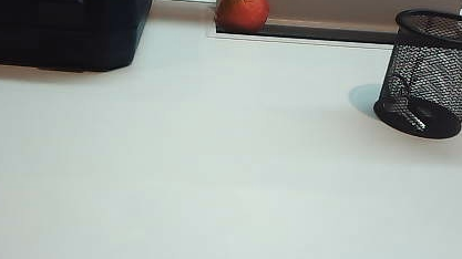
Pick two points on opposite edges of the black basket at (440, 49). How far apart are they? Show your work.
Real size ≈ 12.3 cm
Edge pixels: (421, 135), (451, 14)
Size in the image = √((451 - 421)² + (135 - 14)²) = 125 px
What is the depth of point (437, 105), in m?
0.466
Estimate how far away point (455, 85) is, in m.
0.455
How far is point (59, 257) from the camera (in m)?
0.310
